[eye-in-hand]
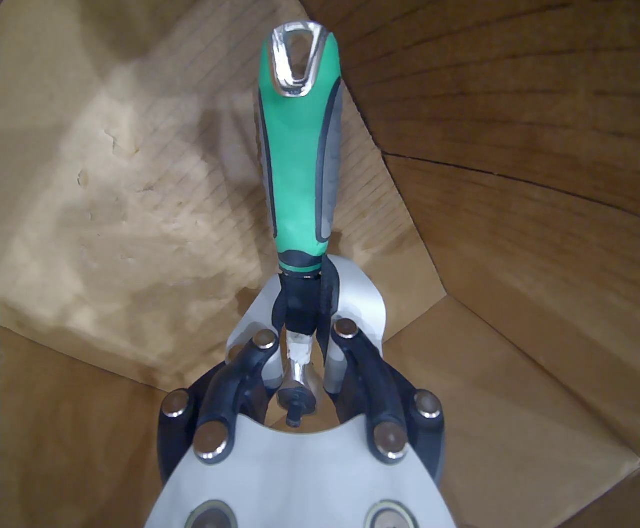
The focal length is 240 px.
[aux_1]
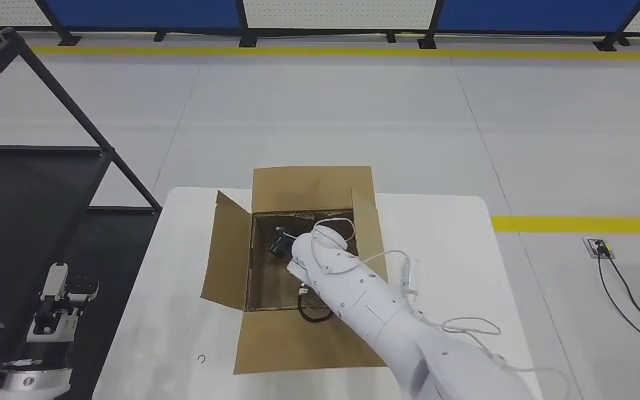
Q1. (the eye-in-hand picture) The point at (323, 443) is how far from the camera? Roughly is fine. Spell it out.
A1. Sixty-three millimetres

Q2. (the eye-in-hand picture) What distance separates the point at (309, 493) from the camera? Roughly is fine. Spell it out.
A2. Fifty-four millimetres

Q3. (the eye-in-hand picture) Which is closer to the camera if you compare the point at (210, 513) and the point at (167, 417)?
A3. The point at (210, 513)

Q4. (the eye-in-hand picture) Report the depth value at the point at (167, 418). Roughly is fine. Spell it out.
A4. Seventy-two millimetres

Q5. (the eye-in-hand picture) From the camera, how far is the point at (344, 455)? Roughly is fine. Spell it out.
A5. Sixty-one millimetres

